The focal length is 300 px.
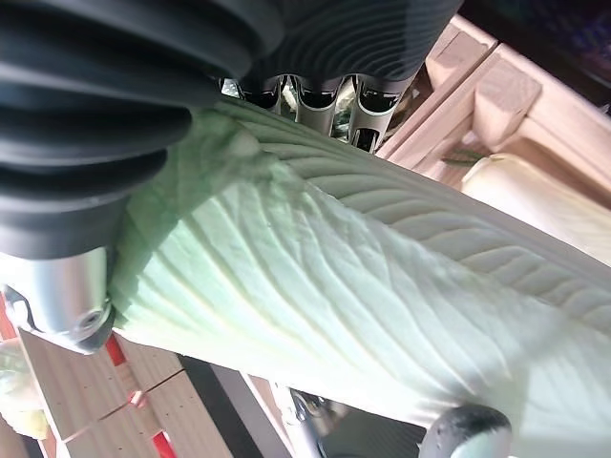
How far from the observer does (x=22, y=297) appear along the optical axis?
0.219 ft

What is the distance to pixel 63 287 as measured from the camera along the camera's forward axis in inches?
2.61

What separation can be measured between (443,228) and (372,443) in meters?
0.11

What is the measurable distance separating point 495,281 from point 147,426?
29.41 inches

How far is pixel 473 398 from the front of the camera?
9.0cm

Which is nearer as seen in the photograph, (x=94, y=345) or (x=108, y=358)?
(x=94, y=345)

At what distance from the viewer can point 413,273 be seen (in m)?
0.09

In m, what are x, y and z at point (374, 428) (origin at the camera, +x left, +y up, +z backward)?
(-0.038, -0.085, -0.138)

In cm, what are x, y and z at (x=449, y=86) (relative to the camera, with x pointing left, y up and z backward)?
(-13.4, 13.2, -25.7)

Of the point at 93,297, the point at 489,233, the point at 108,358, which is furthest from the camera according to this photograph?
the point at 108,358

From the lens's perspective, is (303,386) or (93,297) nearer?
(93,297)

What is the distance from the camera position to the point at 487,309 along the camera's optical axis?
8.6 centimetres

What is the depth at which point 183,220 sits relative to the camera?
0.267 feet

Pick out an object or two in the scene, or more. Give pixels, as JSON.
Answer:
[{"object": "cabbage", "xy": [325, 277]}]

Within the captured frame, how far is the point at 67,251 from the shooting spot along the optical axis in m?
0.06

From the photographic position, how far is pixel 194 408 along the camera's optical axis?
66.3 centimetres

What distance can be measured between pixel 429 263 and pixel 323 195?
3.6cm

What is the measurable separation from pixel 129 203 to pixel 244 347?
5.3 cm
